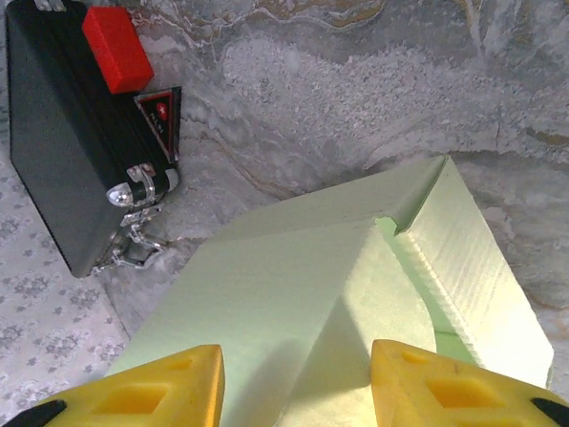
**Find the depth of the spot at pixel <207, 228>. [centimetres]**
Around 35 centimetres.

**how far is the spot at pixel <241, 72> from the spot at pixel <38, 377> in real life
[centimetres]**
Around 65 centimetres.

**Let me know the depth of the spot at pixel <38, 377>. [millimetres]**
Around 620 millimetres.

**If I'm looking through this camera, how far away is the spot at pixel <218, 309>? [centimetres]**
Around 15 centimetres.

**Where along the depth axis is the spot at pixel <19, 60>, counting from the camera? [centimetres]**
Around 34 centimetres.

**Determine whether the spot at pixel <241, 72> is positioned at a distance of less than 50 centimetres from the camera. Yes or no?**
Yes.

